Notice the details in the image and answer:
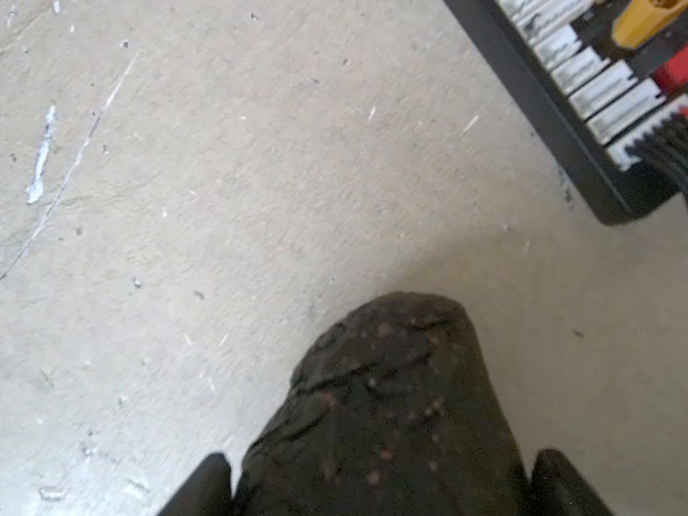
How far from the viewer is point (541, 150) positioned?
123 millimetres

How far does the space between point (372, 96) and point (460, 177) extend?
3.2cm

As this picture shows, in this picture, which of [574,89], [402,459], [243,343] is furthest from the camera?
[243,343]

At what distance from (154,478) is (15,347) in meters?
0.050

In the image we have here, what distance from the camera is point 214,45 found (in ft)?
0.443

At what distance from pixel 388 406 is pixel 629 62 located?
94 mm

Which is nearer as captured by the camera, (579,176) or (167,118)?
(579,176)

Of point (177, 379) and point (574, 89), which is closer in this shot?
point (574, 89)

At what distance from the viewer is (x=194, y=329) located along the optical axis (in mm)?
133

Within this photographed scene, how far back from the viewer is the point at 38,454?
138 millimetres

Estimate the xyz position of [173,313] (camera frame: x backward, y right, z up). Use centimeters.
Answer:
(-13.4, -4.4, -1.3)

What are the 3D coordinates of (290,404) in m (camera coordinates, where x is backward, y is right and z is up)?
(-0.089, -0.009, -0.023)

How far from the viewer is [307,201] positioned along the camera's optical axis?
131 mm

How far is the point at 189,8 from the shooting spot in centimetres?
13.6

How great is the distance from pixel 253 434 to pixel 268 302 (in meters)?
0.031

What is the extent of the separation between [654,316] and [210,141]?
0.403 ft

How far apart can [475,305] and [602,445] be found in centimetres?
4.3

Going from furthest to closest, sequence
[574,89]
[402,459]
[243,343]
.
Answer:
[243,343]
[574,89]
[402,459]

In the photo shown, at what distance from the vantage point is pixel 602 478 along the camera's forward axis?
0.120 m

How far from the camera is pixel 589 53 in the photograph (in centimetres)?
10.8

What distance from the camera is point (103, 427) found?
136 mm

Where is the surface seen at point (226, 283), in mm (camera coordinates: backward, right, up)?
(-133, -30, -6)

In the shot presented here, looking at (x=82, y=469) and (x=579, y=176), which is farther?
(x=82, y=469)
